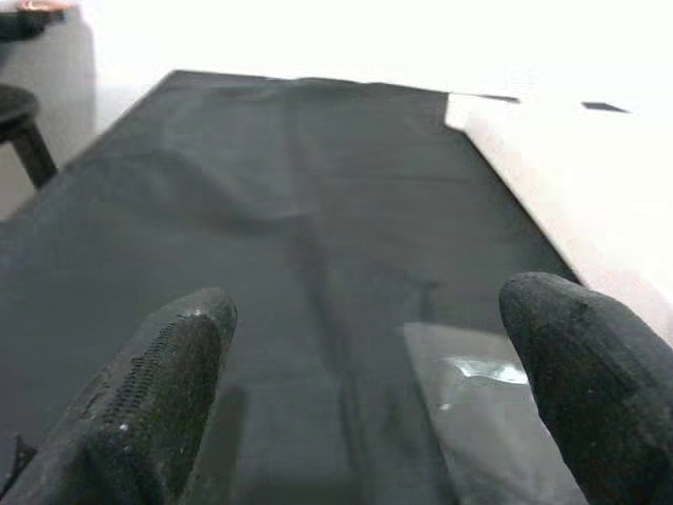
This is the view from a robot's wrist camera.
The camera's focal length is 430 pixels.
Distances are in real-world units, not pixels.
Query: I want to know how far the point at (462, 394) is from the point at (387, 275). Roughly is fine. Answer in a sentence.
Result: Going straight from the point at (462, 394) to the point at (387, 275) covers 10 cm.
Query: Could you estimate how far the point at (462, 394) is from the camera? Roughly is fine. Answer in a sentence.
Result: The distance from the camera to the point at (462, 394) is 20 cm.
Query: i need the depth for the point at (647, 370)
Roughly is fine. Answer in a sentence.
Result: The distance from the camera to the point at (647, 370) is 6 cm.
